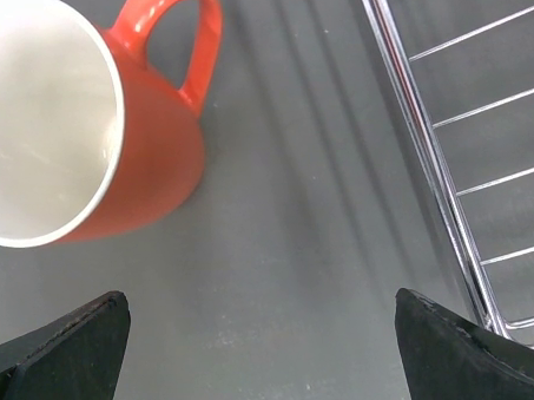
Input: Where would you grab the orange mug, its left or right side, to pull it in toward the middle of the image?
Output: right
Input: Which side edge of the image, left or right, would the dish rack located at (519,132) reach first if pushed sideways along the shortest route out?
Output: right
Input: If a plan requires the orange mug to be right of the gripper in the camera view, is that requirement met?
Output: no
